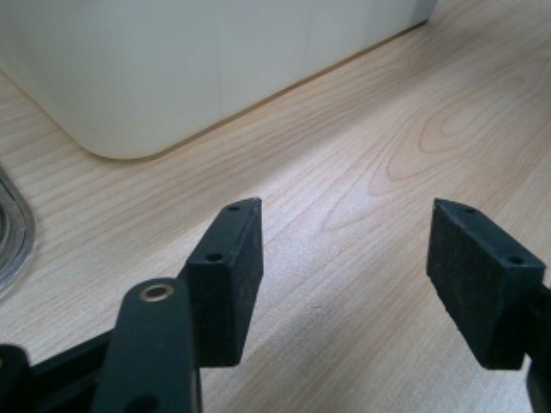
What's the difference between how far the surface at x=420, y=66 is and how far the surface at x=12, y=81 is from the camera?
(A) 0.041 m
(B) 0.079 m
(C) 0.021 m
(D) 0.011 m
A
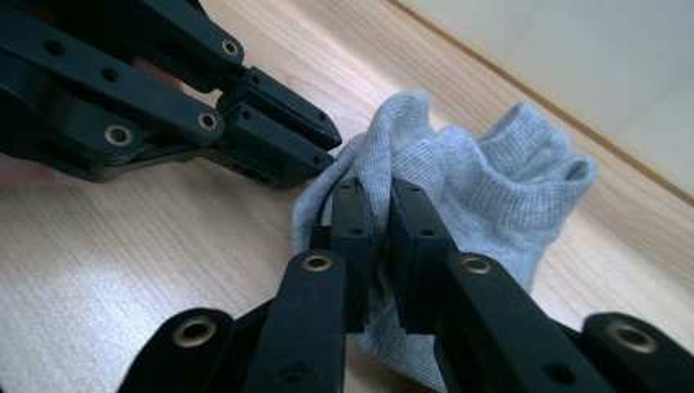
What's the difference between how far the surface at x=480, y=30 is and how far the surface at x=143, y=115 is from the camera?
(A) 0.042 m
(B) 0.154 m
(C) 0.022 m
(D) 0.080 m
D
